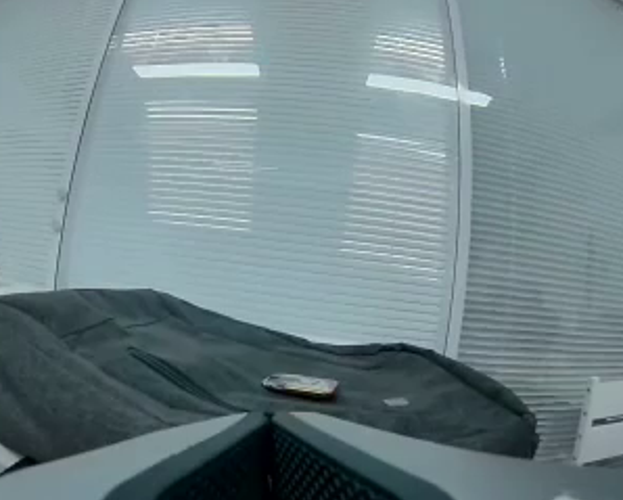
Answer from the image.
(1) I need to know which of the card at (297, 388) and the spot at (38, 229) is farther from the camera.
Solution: The spot at (38, 229).
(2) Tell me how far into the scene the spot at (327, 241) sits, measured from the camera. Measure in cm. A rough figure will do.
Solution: About 80 centimetres.
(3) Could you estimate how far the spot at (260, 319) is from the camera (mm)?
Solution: About 773 millimetres.
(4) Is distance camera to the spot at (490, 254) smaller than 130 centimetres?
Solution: Yep.
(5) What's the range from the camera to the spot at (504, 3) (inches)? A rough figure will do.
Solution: About 36 inches.
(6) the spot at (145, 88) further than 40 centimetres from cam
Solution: Yep.
